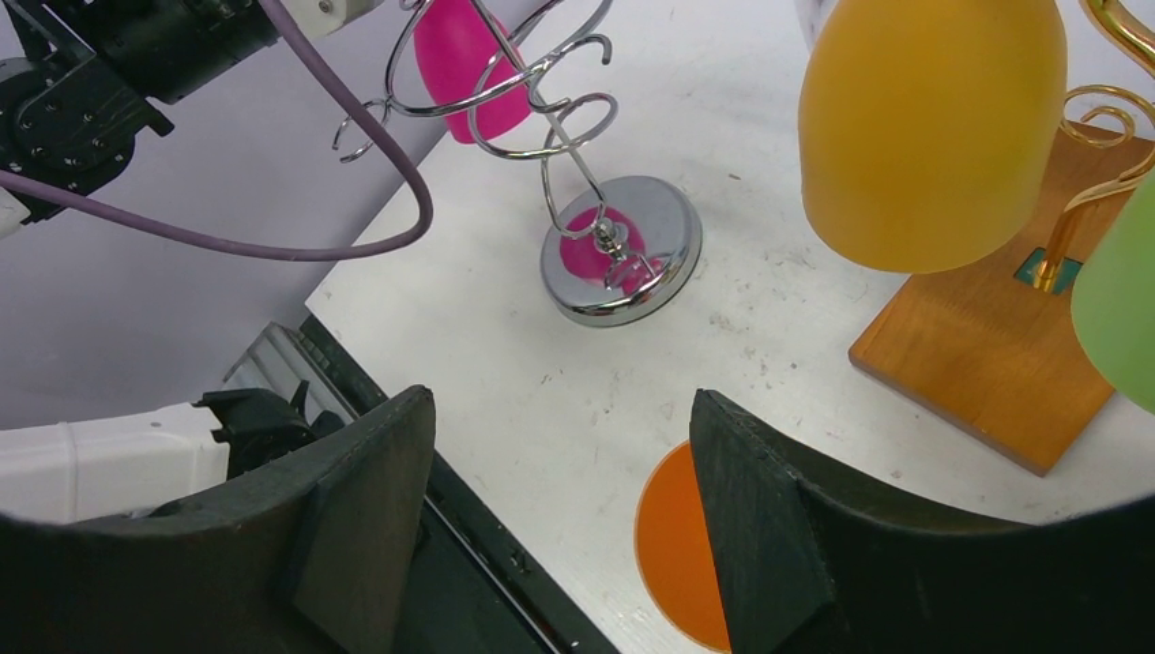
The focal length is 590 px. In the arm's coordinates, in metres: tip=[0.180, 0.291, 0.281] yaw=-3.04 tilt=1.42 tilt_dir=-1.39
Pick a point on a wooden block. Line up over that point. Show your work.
Wooden block: at (969, 341)
Where the gripper would land: (774, 559)
Offset right in the picture ≈ 0.136 m
Offset up in the picture ≈ 0.109 m
Picture right, in the arm's axes = (cos(yaw), sin(yaw)) = (cos(-3.04), sin(-3.04)) = (-0.995, -0.101)
Picture up, in the arm's axes = (-sin(yaw), cos(yaw)) = (0.101, -0.995)
Move = offset right × picture right + offset up × picture up = 0.136 × (-0.995, -0.101) + 0.109 × (0.101, -0.995) = (-0.124, -0.122) m
New position = tip + move = (0.180, 0.291) + (-0.124, -0.122) = (0.056, 0.169) m
Distance to move = √((-0.124)² + (-0.122)²) = 0.174 m
Lined up before the move (within 0.02 m)? 0.174 ≥ 0.02, so no
